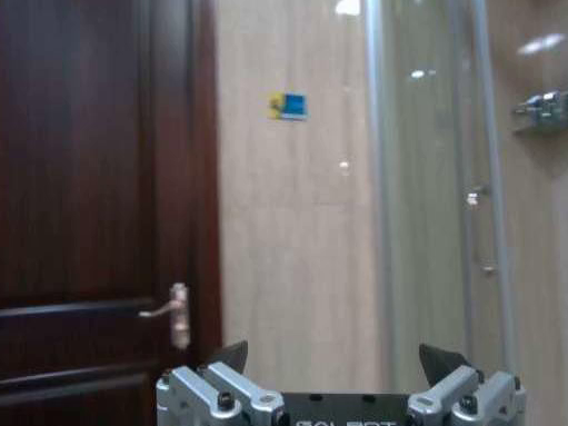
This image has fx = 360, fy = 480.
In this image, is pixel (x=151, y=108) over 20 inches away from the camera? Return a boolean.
True
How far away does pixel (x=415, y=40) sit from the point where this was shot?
117.1 centimetres
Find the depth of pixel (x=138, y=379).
107.1 centimetres
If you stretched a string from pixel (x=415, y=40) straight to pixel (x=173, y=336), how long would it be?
103.5 centimetres
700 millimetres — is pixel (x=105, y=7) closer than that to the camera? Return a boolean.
False
